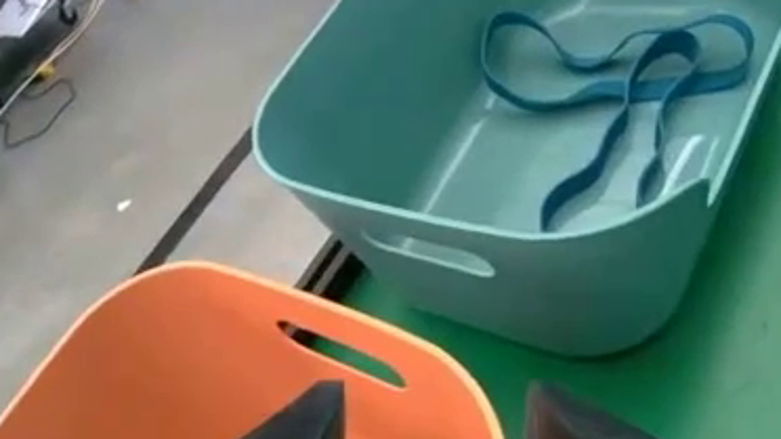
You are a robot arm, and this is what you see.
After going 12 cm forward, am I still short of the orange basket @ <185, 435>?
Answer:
yes
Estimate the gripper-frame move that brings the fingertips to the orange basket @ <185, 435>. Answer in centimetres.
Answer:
Shift 9.9 cm left, 11.3 cm down and 17.3 cm forward.
